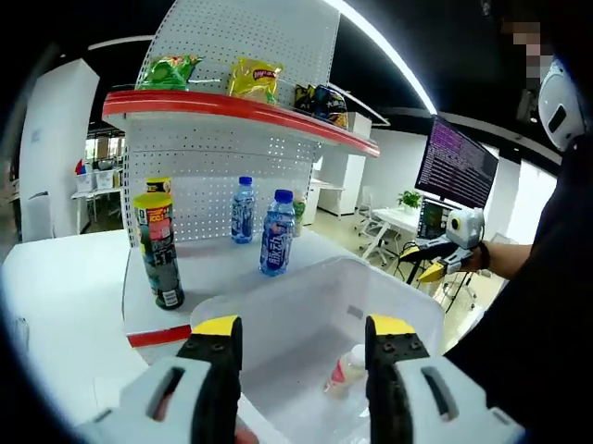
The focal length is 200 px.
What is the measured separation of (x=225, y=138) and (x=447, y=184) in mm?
950

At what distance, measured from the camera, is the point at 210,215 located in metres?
0.59

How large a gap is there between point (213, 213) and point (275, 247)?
30.2 centimetres

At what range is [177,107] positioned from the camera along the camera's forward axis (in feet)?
0.67

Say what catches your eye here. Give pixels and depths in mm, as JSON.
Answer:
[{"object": "small pale bottle", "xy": [345, 370], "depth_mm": 269}, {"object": "translucent white plastic basket", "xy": [408, 301], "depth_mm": 378}]

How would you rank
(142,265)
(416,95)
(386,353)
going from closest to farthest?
1. (386,353)
2. (142,265)
3. (416,95)

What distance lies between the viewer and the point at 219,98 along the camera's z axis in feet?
0.79

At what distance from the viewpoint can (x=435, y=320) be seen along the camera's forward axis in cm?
29.8

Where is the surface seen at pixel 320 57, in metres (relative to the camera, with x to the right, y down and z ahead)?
(0.074, -0.703, 0.594)

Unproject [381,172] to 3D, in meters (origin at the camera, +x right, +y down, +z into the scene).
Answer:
(2.117, -1.404, 4.817)

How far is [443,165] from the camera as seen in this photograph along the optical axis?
687mm

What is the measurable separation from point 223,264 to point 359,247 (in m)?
2.81

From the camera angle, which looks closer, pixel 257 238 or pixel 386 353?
pixel 386 353

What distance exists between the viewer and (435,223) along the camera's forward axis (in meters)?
0.87

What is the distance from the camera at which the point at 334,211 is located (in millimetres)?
4582

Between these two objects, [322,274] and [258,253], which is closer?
[322,274]

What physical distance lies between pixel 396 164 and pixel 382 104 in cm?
161.6

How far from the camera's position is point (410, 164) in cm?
419.3
